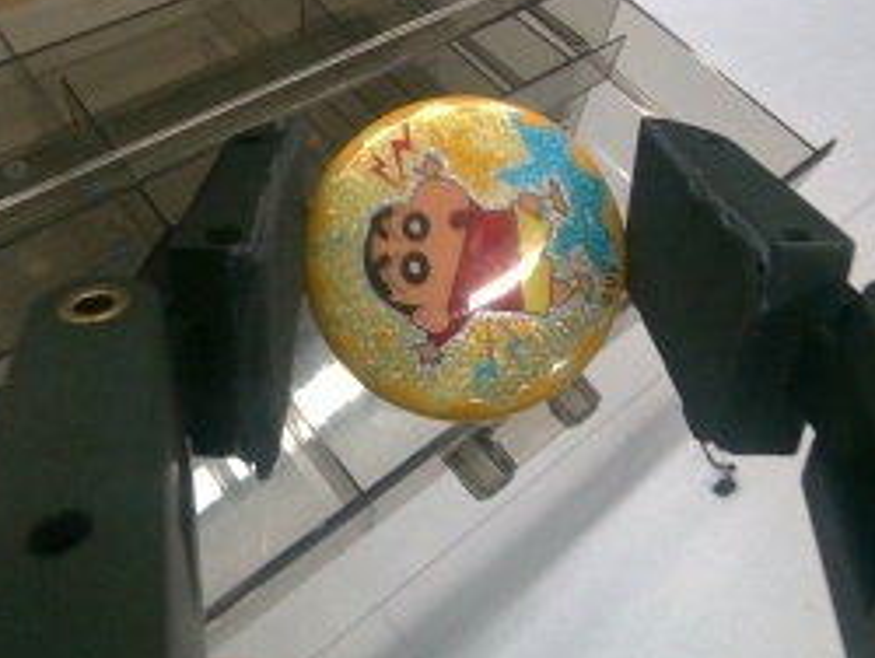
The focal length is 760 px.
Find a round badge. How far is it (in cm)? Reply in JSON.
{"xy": [463, 225], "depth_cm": 10.3}
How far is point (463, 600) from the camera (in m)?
0.208
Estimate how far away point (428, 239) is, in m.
0.102
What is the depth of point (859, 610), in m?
0.068
